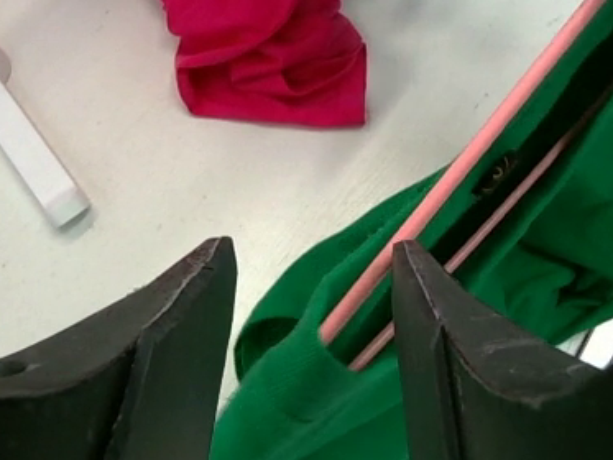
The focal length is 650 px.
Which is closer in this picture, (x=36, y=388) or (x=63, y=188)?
(x=36, y=388)

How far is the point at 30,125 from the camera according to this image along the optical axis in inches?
20.48

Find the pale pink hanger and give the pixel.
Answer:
(511, 109)

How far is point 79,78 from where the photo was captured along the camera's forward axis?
0.557 metres

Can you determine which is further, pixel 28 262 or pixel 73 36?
pixel 73 36

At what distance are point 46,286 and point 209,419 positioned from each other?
0.398m

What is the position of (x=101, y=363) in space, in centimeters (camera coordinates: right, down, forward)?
(-2.4, 1.6, 7.9)

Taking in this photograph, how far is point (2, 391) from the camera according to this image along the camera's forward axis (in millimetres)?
63

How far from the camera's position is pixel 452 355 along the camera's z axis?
83 mm

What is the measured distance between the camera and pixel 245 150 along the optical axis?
20.58 inches

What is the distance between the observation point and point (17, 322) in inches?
19.00

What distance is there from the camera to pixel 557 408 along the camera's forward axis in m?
0.045

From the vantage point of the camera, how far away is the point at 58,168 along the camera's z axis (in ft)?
1.654

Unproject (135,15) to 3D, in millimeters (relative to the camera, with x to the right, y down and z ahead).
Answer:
(-155, -195, 579)

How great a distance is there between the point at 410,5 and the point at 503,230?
1.305 feet

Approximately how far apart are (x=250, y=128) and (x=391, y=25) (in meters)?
0.159

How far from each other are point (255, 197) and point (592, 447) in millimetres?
468

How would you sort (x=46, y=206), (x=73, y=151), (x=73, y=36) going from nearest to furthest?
(x=46, y=206) → (x=73, y=151) → (x=73, y=36)
